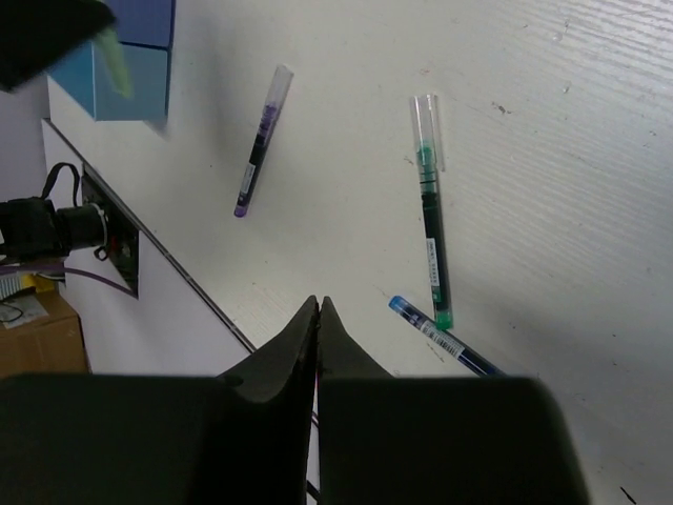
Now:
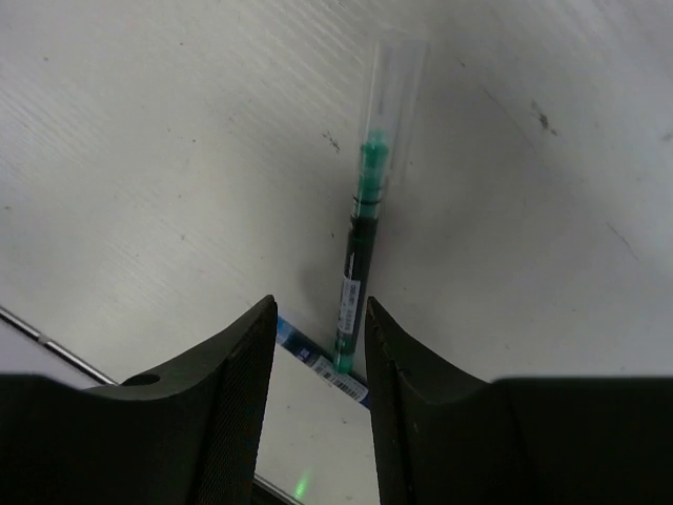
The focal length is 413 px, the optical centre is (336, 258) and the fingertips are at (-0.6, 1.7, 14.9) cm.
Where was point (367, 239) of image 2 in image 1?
[433, 206]
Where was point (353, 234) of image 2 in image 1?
[423, 205]
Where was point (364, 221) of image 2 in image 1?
[427, 194]
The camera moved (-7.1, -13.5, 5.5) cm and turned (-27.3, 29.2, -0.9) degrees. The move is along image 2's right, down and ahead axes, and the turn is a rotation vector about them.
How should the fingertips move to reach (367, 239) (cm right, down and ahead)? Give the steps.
Match in image 1: (433, 206)
Lens distortion: small
Corrected for the turn = (433, 206) rotated by (27.3, -29.2, 0.9) degrees = (214, -33)
Shift in y = -33 - 239 = -272 px
Pixels from centre = -33 - 258 = -291 px
Depth = (focal length · move down - pixels from centre · move ahead) / shift = (413 · (-13.5) - (-291) · 5.5) / (-272) = (-5575.5 - (-1600.5)) / (-272) = -3975 / (-272) = 14.6 cm
Right of the camera = (x - centre x) · depth / focal length = (367 - 336) · 14.6 / 413 = 1.1 cm
Down from the camera = (y - centre y) · depth / focal length = (239 - 258) · 14.6 / 413 = -0.7 cm
From the fingertips = (right, down, depth) - fingertips = (1.1, -0.7, 14.6) - (-0.6, 1.7, 14.9) = (1.7, -2.4, -0.3) cm
Would closing now pinch that exact spot? no
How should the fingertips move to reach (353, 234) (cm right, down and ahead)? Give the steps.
Match in image 1: (423, 205)
Lens distortion: small
Corrected for the turn = (423, 205) rotated by (27.3, -29.2, 0.9) degrees = (201, -37)
Shift in y = -37 - 234 = -271 px
Pixels from centre = -37 - 258 = -295 px
Depth = (focal length · move down - pixels from centre · move ahead) / shift = (413 · (-13.5) - (-295) · 5.5) / (-271) = (-5575.5 - (-1622.5)) / (-271) = -3953 / (-271) = 14.6 cm
Right of the camera = (x - centre x) · depth / focal length = (353 - 336) · 14.6 / 413 = 0.6 cm
Down from the camera = (y - centre y) · depth / focal length = (234 - 258) · 14.6 / 413 = -0.8 cm
From the fingertips = (right, down, depth) - fingertips = (0.6, -0.8, 14.6) - (-0.6, 1.7, 14.9) = (1.2, -2.5, -0.3) cm
Would closing now pinch that exact spot? no
